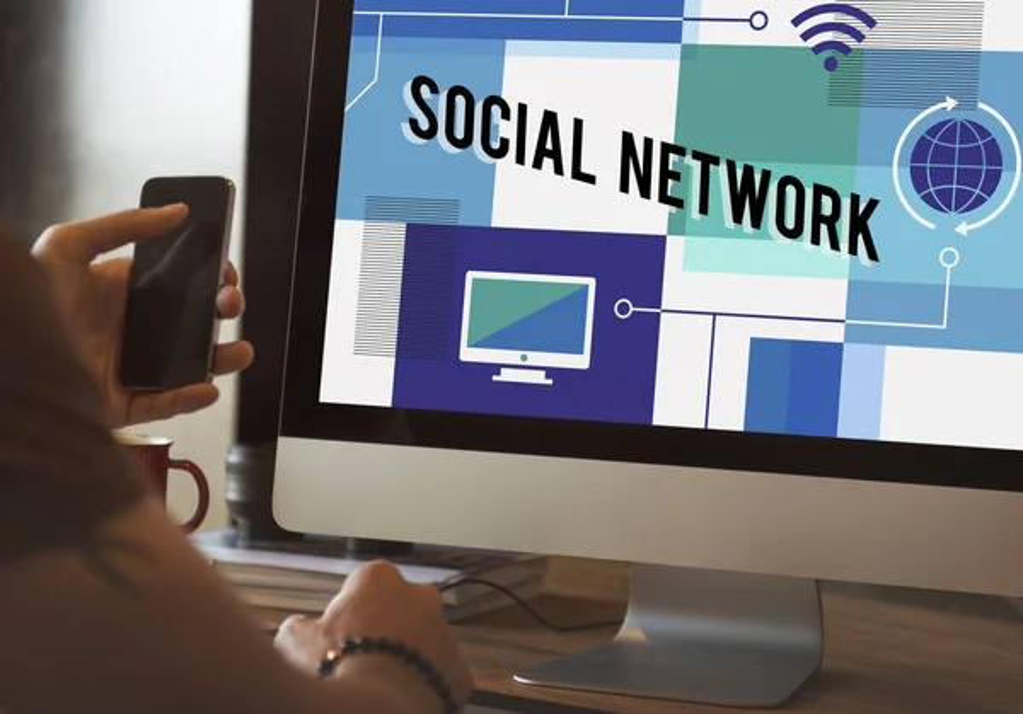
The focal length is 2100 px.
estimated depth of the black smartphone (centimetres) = 128
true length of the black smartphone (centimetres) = 13
